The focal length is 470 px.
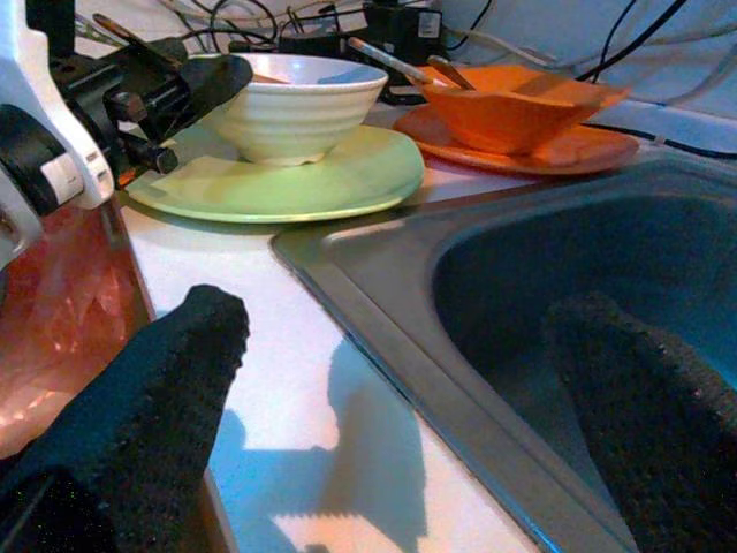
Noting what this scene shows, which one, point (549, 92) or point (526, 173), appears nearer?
point (526, 173)

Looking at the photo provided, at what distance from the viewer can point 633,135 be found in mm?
490

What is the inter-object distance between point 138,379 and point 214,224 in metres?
0.218

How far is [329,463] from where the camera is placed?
0.142m

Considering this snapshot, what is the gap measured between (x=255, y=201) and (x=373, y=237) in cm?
7.8

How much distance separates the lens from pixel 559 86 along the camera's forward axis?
0.467 m

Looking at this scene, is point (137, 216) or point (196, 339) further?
point (137, 216)

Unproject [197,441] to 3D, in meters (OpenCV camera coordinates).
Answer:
(-0.028, 0.028, 0.077)

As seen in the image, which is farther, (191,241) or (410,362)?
(191,241)

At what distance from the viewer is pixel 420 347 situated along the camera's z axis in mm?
190

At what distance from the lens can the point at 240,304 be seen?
97 mm

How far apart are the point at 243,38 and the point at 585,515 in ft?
2.626

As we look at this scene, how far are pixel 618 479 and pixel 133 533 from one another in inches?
2.99

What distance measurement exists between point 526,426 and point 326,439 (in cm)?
6.8

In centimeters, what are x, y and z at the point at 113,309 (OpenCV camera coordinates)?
(-26.2, 3.7, 47.8)

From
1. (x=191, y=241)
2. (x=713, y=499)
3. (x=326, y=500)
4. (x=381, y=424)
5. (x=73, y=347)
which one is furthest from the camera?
(x=73, y=347)

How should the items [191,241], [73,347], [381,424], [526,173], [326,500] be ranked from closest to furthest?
[326,500], [381,424], [191,241], [526,173], [73,347]

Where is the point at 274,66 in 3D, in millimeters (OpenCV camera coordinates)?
(-79, -177, 396)

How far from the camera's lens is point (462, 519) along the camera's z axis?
127mm

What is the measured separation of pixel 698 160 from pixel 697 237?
108mm

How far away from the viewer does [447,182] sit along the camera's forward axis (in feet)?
1.185

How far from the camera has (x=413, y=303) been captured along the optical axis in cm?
21.8

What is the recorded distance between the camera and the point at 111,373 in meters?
0.067
